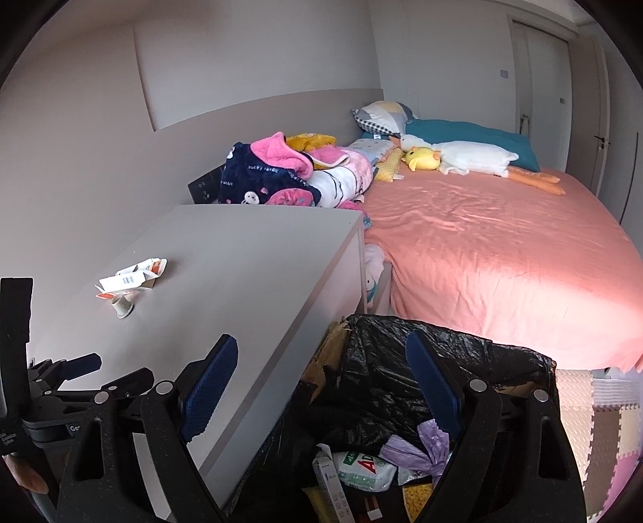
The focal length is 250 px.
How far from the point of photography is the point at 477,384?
7.0 centimetres

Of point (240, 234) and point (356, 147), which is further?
point (356, 147)

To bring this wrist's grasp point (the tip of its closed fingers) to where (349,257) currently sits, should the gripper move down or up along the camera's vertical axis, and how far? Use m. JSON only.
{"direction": "up", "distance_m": 0.055}

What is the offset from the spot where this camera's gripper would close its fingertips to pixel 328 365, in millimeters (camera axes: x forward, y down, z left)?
(190, 93, -8)

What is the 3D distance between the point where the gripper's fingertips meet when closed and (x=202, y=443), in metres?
0.14

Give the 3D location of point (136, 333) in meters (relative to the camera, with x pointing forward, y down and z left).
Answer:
(0.243, 0.080, 0.235)

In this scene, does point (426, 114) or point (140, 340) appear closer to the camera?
point (140, 340)

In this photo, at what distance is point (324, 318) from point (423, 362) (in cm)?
21.9

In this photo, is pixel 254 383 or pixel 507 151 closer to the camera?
pixel 254 383

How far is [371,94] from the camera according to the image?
1827 mm

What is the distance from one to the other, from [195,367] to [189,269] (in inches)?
11.17

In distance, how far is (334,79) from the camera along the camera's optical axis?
120.4 cm

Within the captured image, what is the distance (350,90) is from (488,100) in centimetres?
170.1

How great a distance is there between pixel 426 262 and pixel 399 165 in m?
0.83

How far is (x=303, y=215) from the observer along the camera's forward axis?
38.8 centimetres

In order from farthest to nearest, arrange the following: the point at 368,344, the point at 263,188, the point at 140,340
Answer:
the point at 263,188
the point at 368,344
the point at 140,340

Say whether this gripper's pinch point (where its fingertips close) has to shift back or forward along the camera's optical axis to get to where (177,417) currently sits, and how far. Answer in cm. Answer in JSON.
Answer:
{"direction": "back", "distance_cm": 6.8}

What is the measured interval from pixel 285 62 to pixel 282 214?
909 mm

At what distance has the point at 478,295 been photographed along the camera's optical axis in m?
0.67

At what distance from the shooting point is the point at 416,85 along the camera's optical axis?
197.1cm

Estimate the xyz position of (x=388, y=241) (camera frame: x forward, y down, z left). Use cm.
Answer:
(76.3, -9.2, -21.3)

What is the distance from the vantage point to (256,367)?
0.20m

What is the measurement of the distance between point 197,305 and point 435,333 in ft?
0.97

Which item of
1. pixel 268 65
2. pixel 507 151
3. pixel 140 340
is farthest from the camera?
pixel 507 151

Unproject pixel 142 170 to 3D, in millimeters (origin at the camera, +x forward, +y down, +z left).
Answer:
(444, -240, 432)

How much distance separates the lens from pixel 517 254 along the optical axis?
638mm

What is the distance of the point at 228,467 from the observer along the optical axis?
0.16 m
